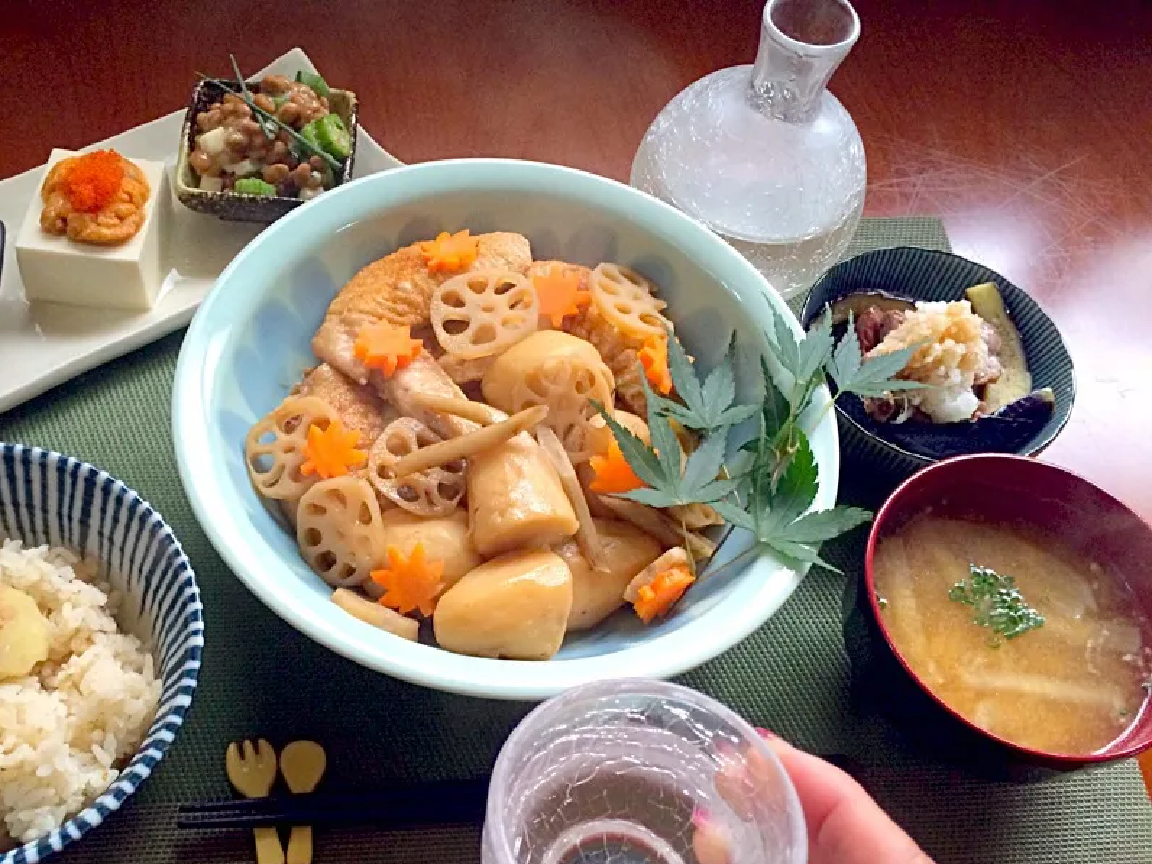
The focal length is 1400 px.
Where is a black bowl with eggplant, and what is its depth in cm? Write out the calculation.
Pixel: (948, 359)
Opposite edges: (815, 284), (1058, 432)
Size in the image = √((1058 − 815)² + (432 − 284)²) = 285 px
True size ≈ 10.3 cm
Depth = focal length × true size ÷ size in the image = 1400 × 10.3 ÷ 285 = 50.6 cm
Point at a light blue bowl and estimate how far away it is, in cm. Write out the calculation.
Pixel: (277, 356)
Opposite edges: (184, 345), (832, 466)
Size in the image = √((832 − 184)² + (466 − 345)²) = 659 px
True size ≈ 22.6 cm
Depth = focal length × true size ÷ size in the image = 1400 × 22.6 ÷ 659 = 48.0 cm
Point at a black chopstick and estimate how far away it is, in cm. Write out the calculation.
Pixel: (349, 808)
Opposite edges: (178, 816), (485, 799)
Size in the image = √((485 − 178)² + (816 − 799)²) = 307 px
True size ≈ 9.6 cm
Depth = focal length × true size ÷ size in the image = 1400 × 9.6 ÷ 307 = 43.8 cm
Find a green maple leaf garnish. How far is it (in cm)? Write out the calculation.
Pixel: (773, 442)
Opposite edges: (623, 497), (918, 346)
Size in the image = √((918 − 623)² + (497 − 346)²) = 331 px
True size ≈ 10.5 cm
Depth = focal length × true size ÷ size in the image = 1400 × 10.5 ÷ 331 = 44.4 cm
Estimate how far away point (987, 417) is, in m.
0.501
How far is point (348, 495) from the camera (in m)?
0.447
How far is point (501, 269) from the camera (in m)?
0.494
